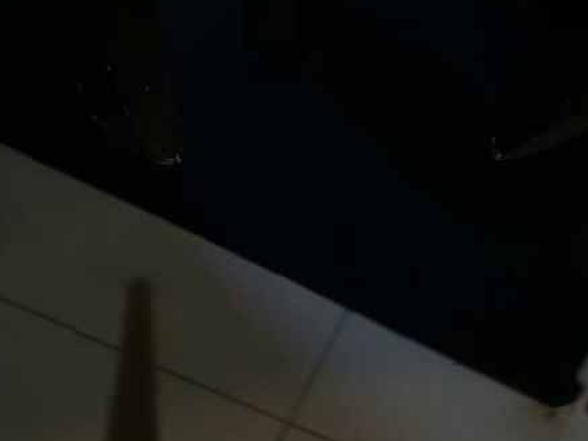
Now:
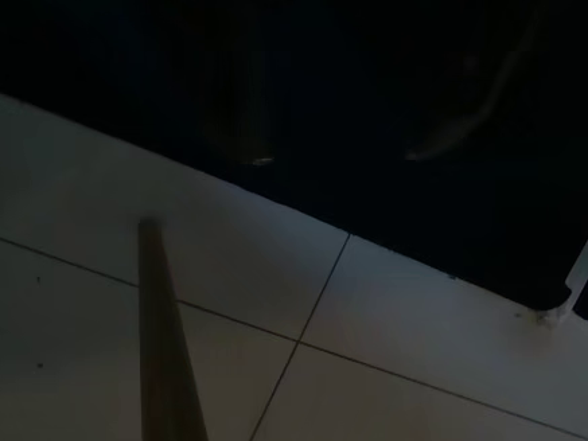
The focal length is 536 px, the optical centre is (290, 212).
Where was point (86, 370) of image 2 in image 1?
[61, 438]
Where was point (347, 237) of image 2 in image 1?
[345, 312]
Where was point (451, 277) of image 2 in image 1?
[454, 363]
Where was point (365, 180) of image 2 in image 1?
[366, 255]
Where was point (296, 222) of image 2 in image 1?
[293, 294]
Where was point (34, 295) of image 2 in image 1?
[15, 353]
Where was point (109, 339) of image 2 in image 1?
[88, 406]
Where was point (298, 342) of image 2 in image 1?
[287, 423]
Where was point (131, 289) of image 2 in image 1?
[115, 354]
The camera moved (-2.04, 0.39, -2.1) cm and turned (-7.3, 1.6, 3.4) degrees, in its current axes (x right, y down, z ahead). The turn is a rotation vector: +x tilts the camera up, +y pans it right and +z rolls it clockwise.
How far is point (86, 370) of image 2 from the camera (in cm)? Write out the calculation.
Match in image 1: (61, 438)
Lens distortion: small
Without the rotation = (61, 438) rotated by (7.3, -1.6, -3.4) degrees = (65, 376)
Shift in x = 65 - 86 = -21 px
Pixels from centre = 65 - 290 = -225 px
Depth = (focal length * move right - pixels from centre * move ahead) / shift = (536 * (-2.04) - (-225) * (-2.1)) / (-21) = (-1093.44 - 472.5) / (-21) = -1565.94 / (-21) = 74.6 cm
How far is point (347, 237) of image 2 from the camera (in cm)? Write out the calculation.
Match in image 1: (345, 312)
Lens distortion: small
Without the rotation = (345, 312) rotated by (7.3, -1.6, -3.4) degrees = (333, 240)
Shift in x = 333 - 347 = -14 px
Pixels from centre = 333 - 290 = 43 px
Depth = (focal length * move right - pixels from centre * move ahead) / shift = (536 * (-2.04) - 43 * (-2.1)) / (-14) = (-1093.44 - (-90.3)) / (-14) = -1003.14 / (-14) = 71.7 cm
